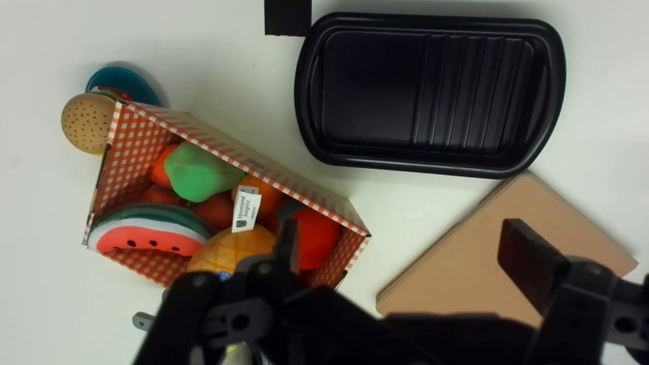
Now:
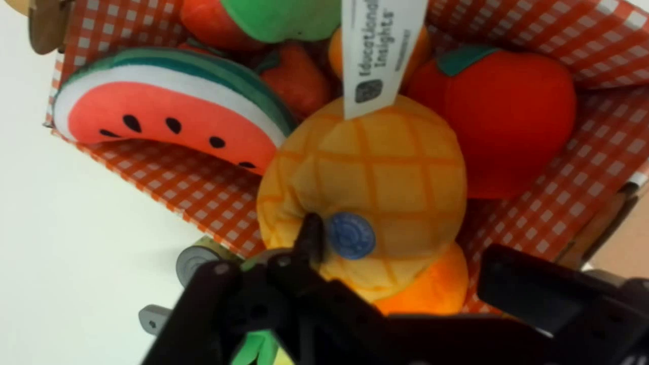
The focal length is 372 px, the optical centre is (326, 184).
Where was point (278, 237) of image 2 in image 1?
hidden
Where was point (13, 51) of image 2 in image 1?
[45, 136]
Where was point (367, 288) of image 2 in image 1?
hidden
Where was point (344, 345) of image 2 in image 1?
on the gripper
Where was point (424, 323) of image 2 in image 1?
on the gripper
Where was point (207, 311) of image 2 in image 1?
on the gripper
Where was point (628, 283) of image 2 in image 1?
on the gripper
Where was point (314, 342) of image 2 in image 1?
on the gripper
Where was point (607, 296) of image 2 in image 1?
on the gripper
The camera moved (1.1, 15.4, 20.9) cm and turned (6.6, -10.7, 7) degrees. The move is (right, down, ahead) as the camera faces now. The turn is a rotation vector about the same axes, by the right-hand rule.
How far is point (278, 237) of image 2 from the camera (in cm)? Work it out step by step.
In image 1: hidden, so can't triangulate
Depth ≈ 16.6 cm
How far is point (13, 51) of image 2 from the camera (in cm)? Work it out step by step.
In image 1: (45, 136)
Lens distortion: small
Without the rotation = (45, 136) rotated by (-6.6, 10.7, -7) degrees = (141, 209)
Parallax in y = 209 − 51 = 158 px
Pixels from centre = 209 − 184 = 25 px
Depth = (focal length × move down − pixels from centre × move ahead) ÷ parallax = (372 × 15.4 − 25 × 20.9) ÷ 158 = (5728.8 − 522.5) ÷ 158 = 5206.3 ÷ 158 = 33.0 cm
